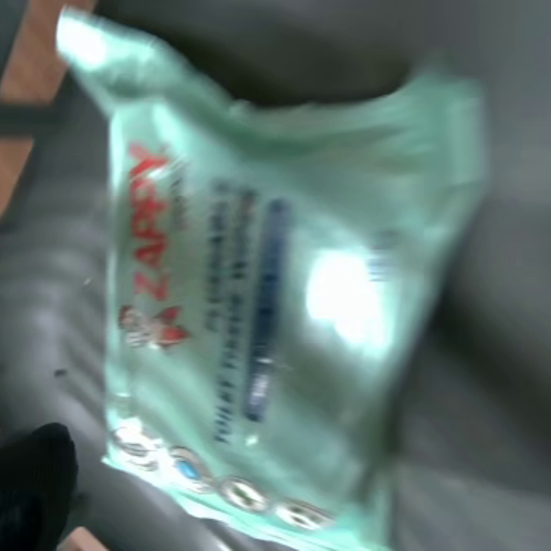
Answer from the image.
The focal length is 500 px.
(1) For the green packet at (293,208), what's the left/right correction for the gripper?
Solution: 0.5 cm to the left
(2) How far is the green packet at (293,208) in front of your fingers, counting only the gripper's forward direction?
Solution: 1.3 cm
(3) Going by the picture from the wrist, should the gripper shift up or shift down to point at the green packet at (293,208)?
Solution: Up
